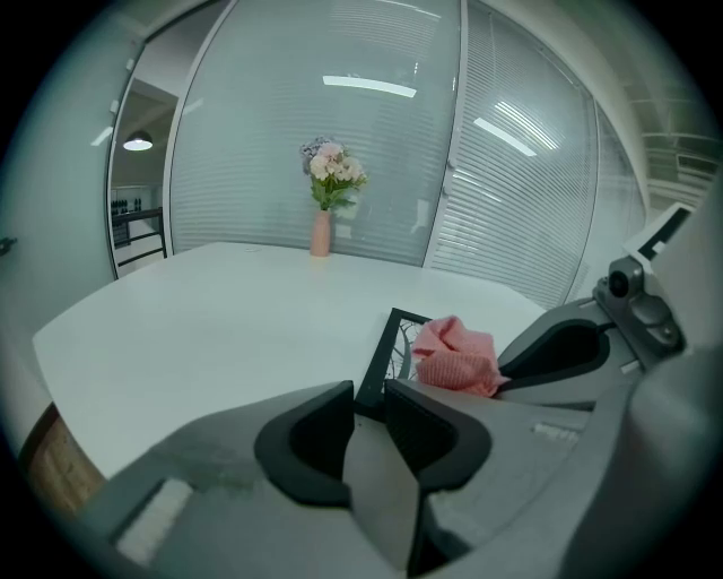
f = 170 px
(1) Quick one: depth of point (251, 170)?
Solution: 0.437 m
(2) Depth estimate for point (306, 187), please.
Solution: 0.478 m
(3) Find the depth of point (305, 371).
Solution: 0.128 m
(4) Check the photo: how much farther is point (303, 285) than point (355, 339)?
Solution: 0.100 m
